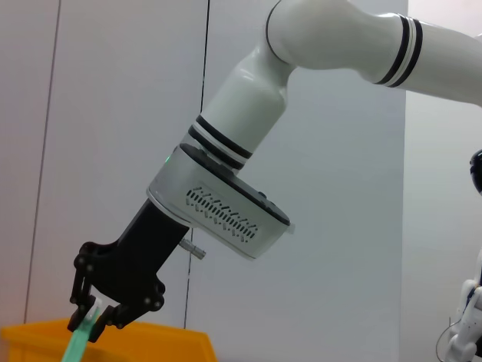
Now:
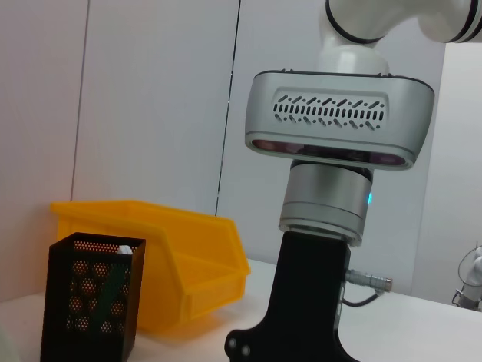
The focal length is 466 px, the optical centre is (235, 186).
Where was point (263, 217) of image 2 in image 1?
[236, 315]
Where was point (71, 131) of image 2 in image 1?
[26, 244]
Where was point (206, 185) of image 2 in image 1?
[175, 285]
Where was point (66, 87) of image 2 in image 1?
[22, 198]
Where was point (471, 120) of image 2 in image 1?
[428, 196]
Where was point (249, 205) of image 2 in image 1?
[220, 303]
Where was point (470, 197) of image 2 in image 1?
[437, 272]
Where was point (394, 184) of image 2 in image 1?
[369, 275]
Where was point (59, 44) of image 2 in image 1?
[15, 154]
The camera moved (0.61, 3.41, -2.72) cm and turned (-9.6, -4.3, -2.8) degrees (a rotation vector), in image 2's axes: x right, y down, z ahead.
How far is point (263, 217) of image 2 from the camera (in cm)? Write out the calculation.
Same point in image 1: (236, 315)
Lens distortion: small
Corrected for the turn = (236, 315) rotated by (9.6, 4.3, 2.8) degrees = (266, 235)
Parallax in y = 235 - 217 = 18 px
Pixels from centre = 235 - 186 = 49 px
Depth = (focal length * move down - pixels from centre * move ahead) / parallax = (466 * 3.41 - 49 * (-2.72)) / 18 = (1589.06 - (-133.28)) / 18 = 1722.34 / 18 = 95.7 cm
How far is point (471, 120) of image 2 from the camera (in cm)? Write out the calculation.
Same point in image 1: (428, 196)
Lens distortion: small
Corrected for the turn = (428, 196) rotated by (9.6, 4.3, 2.8) degrees = (474, 127)
Parallax in y = 127 - 120 = 7 px, too small to triangulate
Depth: about 233.9 cm
